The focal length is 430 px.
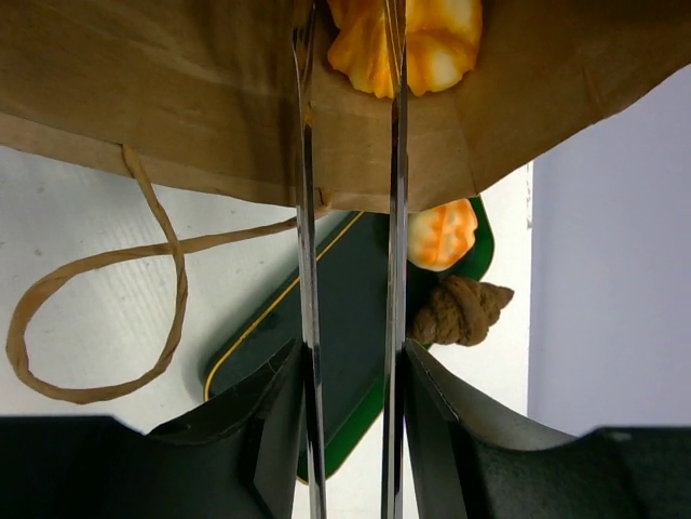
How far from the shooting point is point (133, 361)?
0.883 ft

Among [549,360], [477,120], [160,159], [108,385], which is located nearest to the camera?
[160,159]

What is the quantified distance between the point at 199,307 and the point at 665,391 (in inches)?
23.28

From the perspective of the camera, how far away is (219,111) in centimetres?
16.9

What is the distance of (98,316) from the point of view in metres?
0.249

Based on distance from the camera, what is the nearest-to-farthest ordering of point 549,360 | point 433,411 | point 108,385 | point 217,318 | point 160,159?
point 433,411 < point 160,159 < point 108,385 < point 217,318 < point 549,360

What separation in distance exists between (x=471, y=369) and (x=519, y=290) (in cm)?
13.3

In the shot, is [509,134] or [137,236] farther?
[137,236]

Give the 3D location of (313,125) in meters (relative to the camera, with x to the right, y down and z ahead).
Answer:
(-0.017, -0.057, 0.173)

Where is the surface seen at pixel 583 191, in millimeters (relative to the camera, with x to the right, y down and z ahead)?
(289, -94, 531)

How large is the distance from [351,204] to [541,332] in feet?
1.910

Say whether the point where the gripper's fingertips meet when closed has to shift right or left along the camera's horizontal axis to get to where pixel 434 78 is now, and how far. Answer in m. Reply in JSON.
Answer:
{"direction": "right", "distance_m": 0.036}

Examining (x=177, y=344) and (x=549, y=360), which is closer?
(x=177, y=344)

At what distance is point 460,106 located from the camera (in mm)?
184

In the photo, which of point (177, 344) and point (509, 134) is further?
point (177, 344)

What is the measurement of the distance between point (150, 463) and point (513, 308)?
24.06 inches

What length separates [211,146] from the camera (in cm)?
16.3

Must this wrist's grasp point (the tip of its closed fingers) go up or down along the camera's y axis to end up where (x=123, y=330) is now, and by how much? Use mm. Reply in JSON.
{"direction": "down", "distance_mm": 22}

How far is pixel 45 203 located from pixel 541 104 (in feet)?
0.791

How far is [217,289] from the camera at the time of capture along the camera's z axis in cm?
29.5

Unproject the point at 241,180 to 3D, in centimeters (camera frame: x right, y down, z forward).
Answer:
(-4.4, -3.4, 16.6)

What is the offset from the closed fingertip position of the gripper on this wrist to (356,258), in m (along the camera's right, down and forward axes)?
(0.004, -0.024, 0.222)

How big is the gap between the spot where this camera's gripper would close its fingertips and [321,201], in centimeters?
4.9

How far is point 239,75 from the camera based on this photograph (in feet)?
0.574

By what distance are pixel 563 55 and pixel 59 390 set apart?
11.97 inches

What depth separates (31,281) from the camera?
0.734ft

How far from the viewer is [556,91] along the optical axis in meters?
0.154
